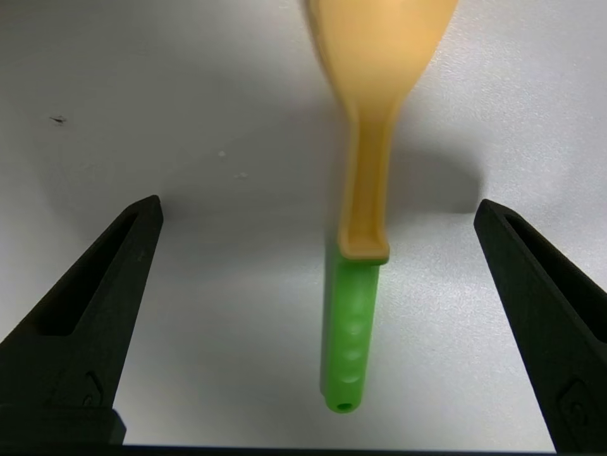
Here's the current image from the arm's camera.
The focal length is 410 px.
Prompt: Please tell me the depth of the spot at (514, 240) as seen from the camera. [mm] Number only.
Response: 106

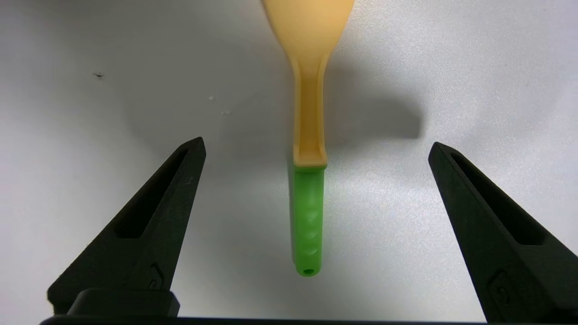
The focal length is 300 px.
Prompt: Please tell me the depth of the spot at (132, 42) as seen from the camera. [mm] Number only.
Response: 119

